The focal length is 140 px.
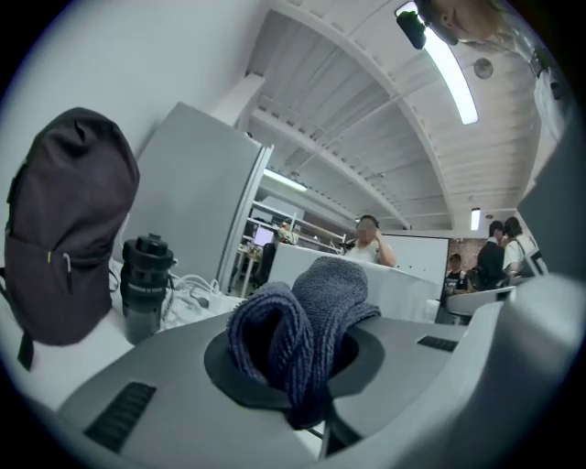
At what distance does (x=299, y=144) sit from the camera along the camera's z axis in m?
2.12

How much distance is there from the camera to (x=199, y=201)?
0.52 m

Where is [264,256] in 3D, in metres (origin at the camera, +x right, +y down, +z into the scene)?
(-0.380, 0.345, 1.913)

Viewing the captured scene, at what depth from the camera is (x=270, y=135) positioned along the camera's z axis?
2.27 m

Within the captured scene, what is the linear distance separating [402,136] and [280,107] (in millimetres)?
1826

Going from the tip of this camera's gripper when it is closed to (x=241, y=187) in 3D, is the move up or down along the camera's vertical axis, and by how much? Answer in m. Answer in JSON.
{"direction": "up", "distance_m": 0.267}

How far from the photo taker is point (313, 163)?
282.3cm

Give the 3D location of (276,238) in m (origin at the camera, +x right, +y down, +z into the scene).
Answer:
(-0.195, 0.083, 1.901)

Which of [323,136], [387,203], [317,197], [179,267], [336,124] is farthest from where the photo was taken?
[317,197]

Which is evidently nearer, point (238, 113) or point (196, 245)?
point (196, 245)

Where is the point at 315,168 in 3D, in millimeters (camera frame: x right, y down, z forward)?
(560, -1484, 2965)

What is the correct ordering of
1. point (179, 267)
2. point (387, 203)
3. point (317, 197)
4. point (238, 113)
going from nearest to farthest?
point (179, 267), point (238, 113), point (387, 203), point (317, 197)

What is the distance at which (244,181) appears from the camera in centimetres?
61.6

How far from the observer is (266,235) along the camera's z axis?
2822 mm

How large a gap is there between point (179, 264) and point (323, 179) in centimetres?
349.9

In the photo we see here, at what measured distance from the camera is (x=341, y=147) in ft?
6.94

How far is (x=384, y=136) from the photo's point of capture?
1.57 m

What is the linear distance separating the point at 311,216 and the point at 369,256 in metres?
3.26

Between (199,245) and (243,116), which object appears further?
(243,116)

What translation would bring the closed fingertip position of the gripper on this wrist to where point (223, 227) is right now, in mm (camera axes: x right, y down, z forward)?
(-308, -76, 470)

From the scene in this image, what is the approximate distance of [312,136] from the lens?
6.805ft

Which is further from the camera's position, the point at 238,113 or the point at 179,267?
the point at 238,113

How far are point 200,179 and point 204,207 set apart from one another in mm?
122

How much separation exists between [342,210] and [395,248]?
8.378ft

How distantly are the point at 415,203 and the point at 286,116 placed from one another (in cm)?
360.7

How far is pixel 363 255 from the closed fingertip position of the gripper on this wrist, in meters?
1.23

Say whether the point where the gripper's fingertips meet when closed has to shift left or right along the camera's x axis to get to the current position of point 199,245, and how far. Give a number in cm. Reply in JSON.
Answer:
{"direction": "left", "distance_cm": 40.1}
